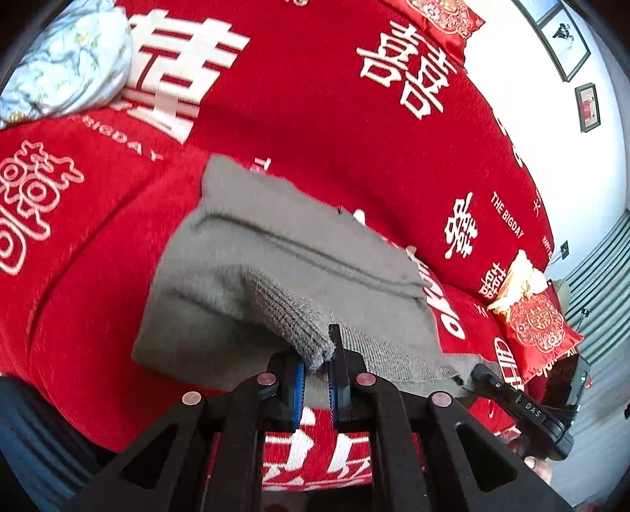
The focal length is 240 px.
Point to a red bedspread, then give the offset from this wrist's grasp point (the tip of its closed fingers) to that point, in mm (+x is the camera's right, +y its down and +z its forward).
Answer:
(315, 118), offset (-3, -339, 294)

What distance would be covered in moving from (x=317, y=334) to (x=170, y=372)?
0.12 m

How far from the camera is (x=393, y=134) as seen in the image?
0.46 m

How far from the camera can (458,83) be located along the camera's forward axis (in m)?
0.42

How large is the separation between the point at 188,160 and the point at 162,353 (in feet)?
1.14

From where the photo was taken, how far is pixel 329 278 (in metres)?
0.31

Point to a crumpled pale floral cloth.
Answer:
[67, 67]

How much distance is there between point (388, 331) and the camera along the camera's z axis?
0.997ft

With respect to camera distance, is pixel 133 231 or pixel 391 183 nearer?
pixel 133 231

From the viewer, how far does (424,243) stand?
0.61m

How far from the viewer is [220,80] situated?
0.36 meters

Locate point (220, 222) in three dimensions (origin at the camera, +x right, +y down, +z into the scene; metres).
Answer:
(-0.109, -0.052, 0.255)

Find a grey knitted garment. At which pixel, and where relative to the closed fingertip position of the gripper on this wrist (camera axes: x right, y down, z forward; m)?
(284,252), offset (-0.039, -0.054, 0.155)

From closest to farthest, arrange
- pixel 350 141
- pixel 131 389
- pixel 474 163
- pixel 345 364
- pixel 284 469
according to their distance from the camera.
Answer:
pixel 345 364 → pixel 131 389 → pixel 284 469 → pixel 350 141 → pixel 474 163

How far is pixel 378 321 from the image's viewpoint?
0.31 m

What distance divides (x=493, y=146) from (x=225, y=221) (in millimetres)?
774

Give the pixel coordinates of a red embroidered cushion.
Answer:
(536, 327)

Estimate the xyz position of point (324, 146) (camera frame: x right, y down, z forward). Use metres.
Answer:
(0.014, -0.253, 0.458)

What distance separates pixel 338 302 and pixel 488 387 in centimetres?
21.4

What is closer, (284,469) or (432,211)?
(284,469)

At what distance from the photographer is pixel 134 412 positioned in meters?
0.11
